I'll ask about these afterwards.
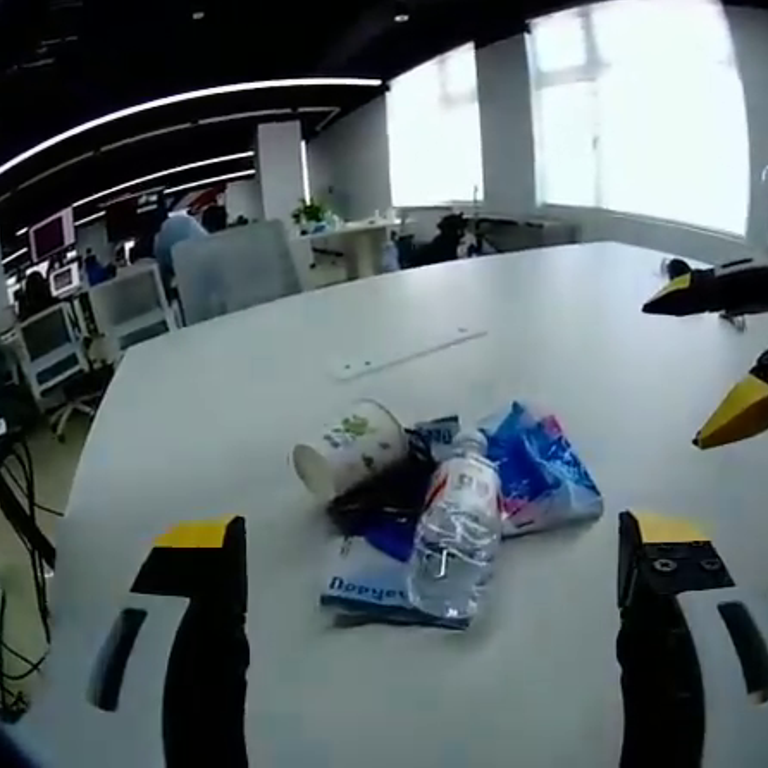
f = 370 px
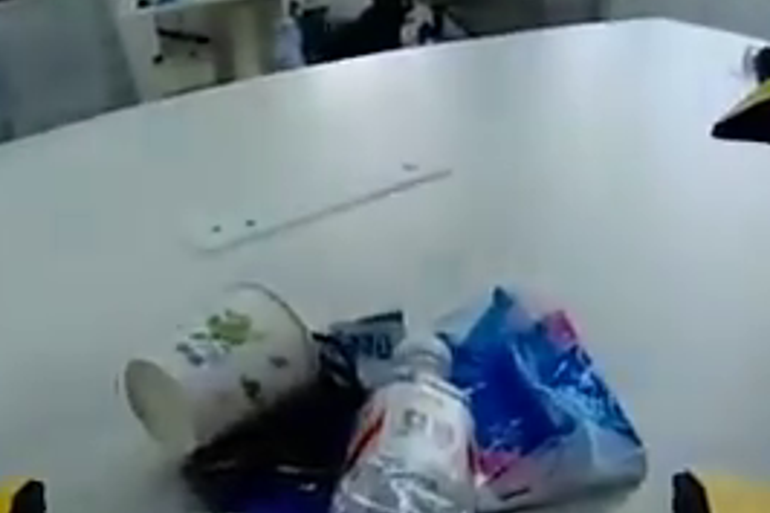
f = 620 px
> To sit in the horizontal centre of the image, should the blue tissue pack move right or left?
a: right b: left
b: left
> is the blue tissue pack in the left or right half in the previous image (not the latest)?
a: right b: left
a: right
